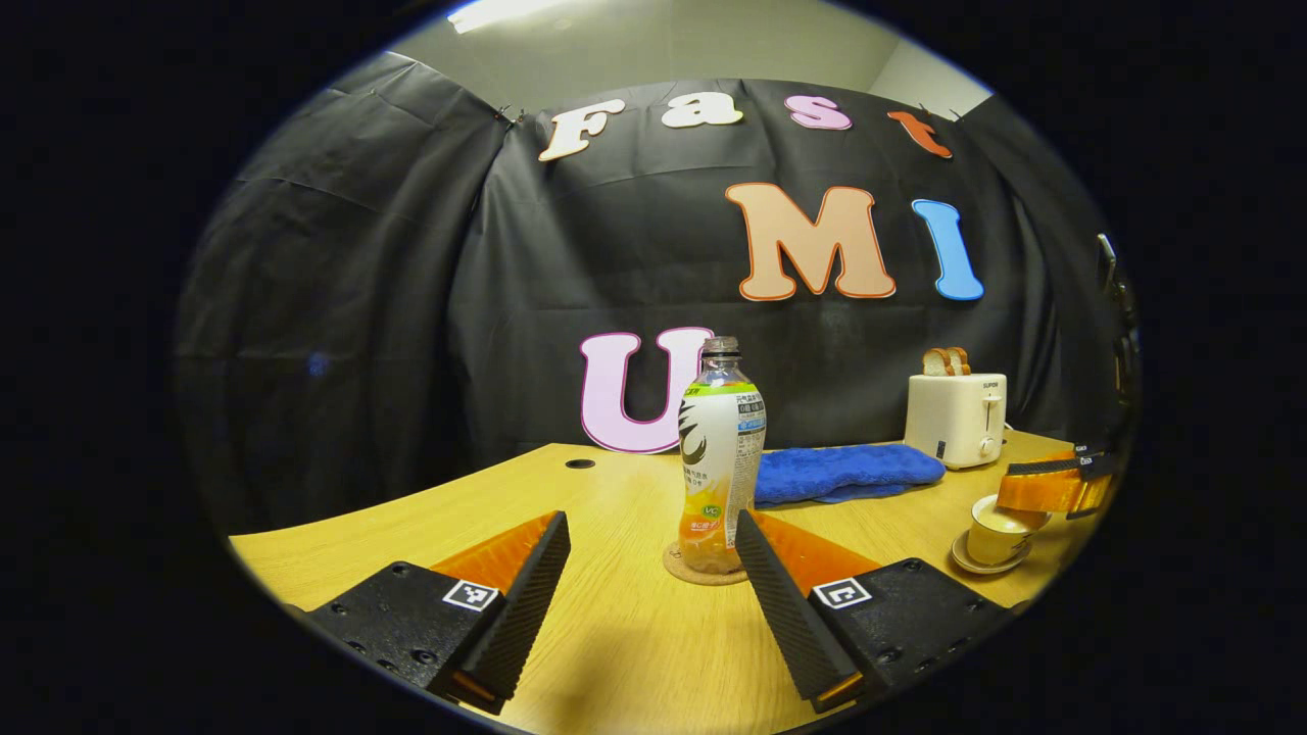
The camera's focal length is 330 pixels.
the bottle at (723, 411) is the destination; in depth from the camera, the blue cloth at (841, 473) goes closer
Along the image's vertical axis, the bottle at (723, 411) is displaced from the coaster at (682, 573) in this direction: up.
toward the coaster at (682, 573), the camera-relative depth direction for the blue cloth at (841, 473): closer
